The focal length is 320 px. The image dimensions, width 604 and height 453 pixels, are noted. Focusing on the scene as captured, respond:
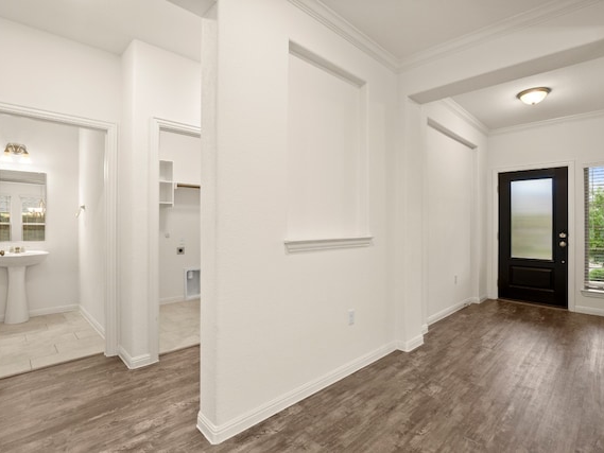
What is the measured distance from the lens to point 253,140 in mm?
2020

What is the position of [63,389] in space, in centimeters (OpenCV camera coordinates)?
(-178, 122, 247)

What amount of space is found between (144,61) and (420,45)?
2.47 m

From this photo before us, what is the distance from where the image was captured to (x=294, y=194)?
240cm

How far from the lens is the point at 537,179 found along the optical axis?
5.03 meters

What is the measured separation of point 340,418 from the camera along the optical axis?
6.79 feet

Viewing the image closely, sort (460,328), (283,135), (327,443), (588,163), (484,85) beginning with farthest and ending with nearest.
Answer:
(588,163)
(460,328)
(484,85)
(283,135)
(327,443)

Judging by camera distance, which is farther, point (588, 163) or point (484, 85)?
point (588, 163)

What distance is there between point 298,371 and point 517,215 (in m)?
4.78

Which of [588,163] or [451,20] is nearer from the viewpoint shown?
[451,20]

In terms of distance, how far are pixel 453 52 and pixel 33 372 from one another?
4.53 meters

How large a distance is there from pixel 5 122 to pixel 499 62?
18.7 ft

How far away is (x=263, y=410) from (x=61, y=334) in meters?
2.93

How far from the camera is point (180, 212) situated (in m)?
5.51

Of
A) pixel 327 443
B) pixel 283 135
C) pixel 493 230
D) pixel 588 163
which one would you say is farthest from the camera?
pixel 493 230

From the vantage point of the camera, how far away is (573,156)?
4699mm

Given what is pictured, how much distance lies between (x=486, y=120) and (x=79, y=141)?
6.09m

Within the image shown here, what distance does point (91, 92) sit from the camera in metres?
2.98

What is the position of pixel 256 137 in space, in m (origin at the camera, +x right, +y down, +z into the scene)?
(-0.28, -0.56, 2.04)

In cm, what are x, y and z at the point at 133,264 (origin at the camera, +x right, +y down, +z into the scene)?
(-148, 34, 289)

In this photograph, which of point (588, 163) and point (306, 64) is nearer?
point (306, 64)

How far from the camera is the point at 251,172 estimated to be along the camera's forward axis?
79.2 inches

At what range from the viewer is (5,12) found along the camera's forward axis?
2523 millimetres
